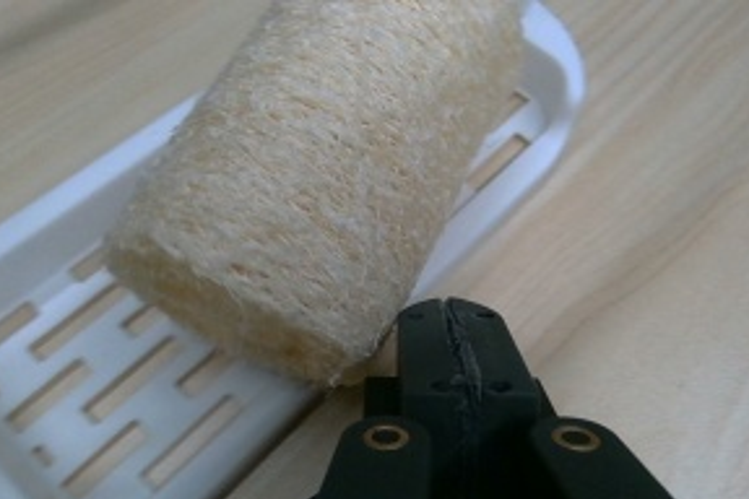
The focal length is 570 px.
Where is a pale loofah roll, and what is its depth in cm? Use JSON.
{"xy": [274, 235], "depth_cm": 8.4}
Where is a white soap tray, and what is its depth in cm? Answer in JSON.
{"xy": [68, 422], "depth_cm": 10.9}
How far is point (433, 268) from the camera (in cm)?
12.4
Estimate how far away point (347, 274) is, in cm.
9.2
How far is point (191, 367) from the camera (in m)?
0.115
